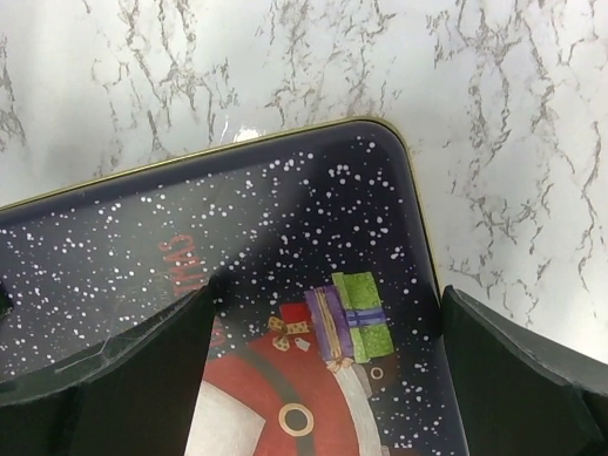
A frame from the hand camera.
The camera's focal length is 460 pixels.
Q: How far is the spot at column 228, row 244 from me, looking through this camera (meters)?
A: Roughly 0.148 meters.
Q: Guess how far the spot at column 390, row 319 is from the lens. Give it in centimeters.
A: Roughly 14.4 centimeters.
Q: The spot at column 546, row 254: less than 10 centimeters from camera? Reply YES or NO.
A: NO.
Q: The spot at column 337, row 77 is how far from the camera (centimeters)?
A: Roughly 19.3 centimeters.
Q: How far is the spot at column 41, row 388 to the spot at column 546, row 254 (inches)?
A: Roughly 7.3 inches.
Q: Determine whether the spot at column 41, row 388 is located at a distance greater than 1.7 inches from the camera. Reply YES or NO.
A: YES.
